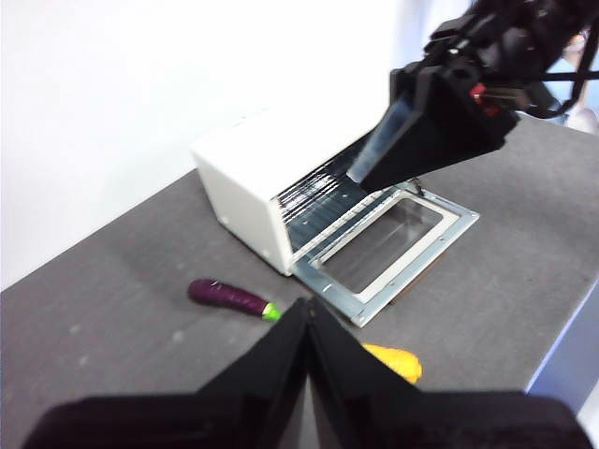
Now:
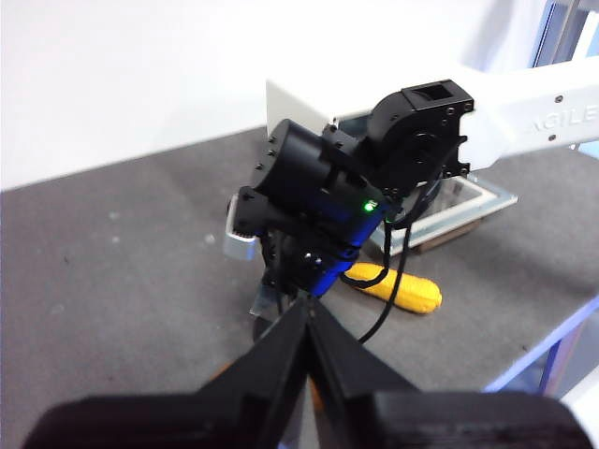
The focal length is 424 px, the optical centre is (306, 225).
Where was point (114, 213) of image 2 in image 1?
[73, 326]
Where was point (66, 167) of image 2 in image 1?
[11, 277]
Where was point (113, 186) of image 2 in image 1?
[65, 288]
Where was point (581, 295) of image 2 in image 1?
[557, 318]
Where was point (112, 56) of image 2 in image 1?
[20, 156]
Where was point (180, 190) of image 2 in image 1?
[135, 276]
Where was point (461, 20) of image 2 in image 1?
out of view
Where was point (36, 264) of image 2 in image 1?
[10, 413]
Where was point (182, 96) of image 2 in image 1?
[111, 166]
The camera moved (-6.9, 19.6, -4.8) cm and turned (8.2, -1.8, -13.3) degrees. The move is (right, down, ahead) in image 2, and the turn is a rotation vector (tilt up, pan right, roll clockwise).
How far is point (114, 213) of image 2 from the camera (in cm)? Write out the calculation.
Same point in image 1: (73, 326)
Lens distortion: small
Corrected for the turn = (73, 326) rotated by (-8.2, 1.8, 13.3) degrees = (58, 333)
Parallax in y = 333 - 213 = 120 px
Pixels from centre = 333 - 225 = 108 px
Depth = (focal length × move down - pixels from centre × move ahead) / parallax = (424 × 19.6 - 108 × (-4.8)) / 120 = (8310.4 - (-518.4)) / 120 = 8828.8 / 120 = 73.6 cm
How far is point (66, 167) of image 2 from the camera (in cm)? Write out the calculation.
Same point in image 1: (11, 277)
Lens distortion: small
Corrected for the turn = (11, 277) rotated by (-8.2, 1.8, 13.3) degrees = (15, 269)
Parallax in y = 269 - 167 = 102 px
Pixels from centre = 269 - 225 = 44 px
Depth = (focal length × move down - pixels from centre × move ahead) / parallax = (424 × 19.6 - 44 × (-4.8)) / 102 = (8310.4 - (-211.2)) / 102 = 8521.6 / 102 = 83.5 cm
